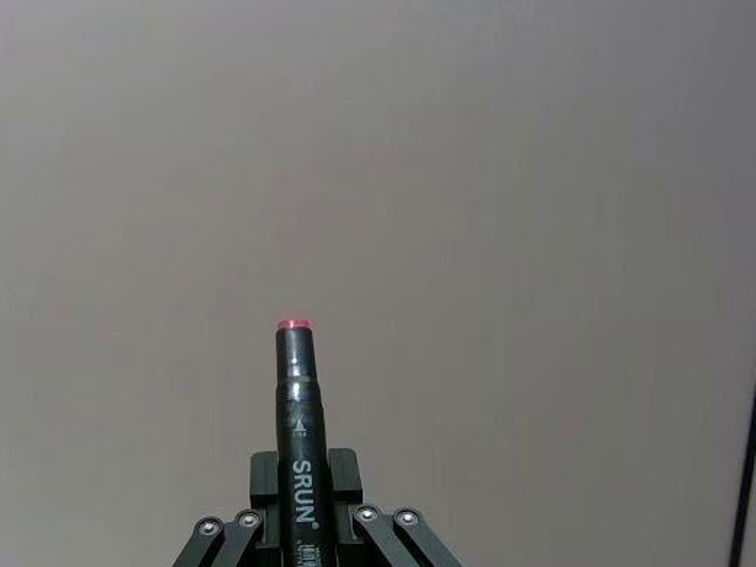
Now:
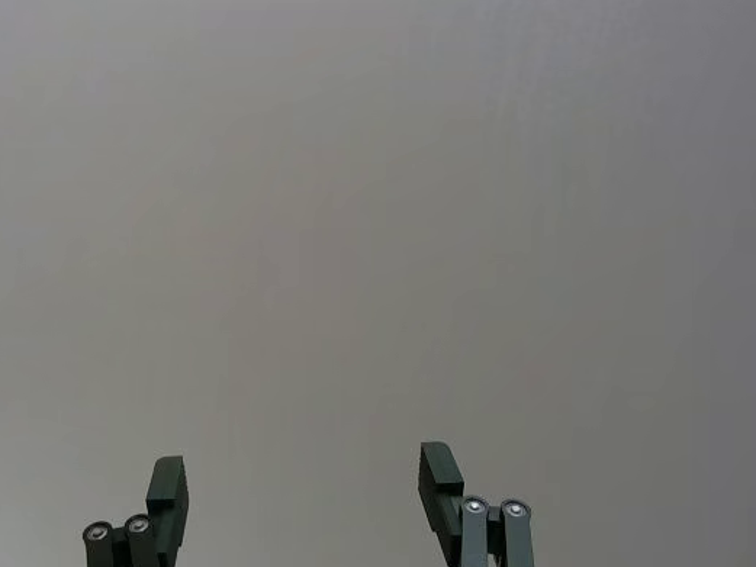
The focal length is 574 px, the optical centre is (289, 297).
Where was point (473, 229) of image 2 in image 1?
[341, 267]
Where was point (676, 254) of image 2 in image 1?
[495, 280]
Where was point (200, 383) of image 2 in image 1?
[129, 411]
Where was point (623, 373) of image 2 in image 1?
[463, 379]
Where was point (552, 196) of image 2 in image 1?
[399, 236]
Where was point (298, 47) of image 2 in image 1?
[188, 114]
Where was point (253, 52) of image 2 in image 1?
[150, 119]
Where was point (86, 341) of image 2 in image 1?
[26, 380]
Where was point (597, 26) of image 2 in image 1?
[422, 96]
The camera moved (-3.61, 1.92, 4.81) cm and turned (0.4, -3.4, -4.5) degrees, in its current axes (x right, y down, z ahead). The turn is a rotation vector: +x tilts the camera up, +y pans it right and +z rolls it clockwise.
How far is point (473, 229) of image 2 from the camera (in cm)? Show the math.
In image 1: (341, 267)
Lens distortion: small
Corrected for the turn = (341, 267) rotated by (-0.4, 3.4, 4.5) degrees = (378, 276)
Disparity in x = 378 − 473 = -95 px
Pixels from centre = 378 − 289 = 89 px
Depth = (focal length × move right − pixels from centre × move ahead) / disparity = (574 × (-3.61) − 89 × 4.81) / (-95) = (-2072.14 − 428.09) / (-95) = -2500.23 / (-95) = 26.3 cm
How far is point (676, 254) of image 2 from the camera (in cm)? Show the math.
In image 1: (495, 280)
Lens distortion: small
Corrected for the turn = (495, 280) rotated by (-0.4, 3.4, 4.5) degrees = (535, 302)
Disparity in x = 535 − 676 = -141 px
Pixels from centre = 535 − 289 = 246 px
Depth = (focal length × move right − pixels from centre × move ahead) / disparity = (574 × (-3.61) − 246 × 4.81) / (-141) = (-2072.14 − 1183.26) / (-141) = -3255.4 / (-141) = 23.1 cm
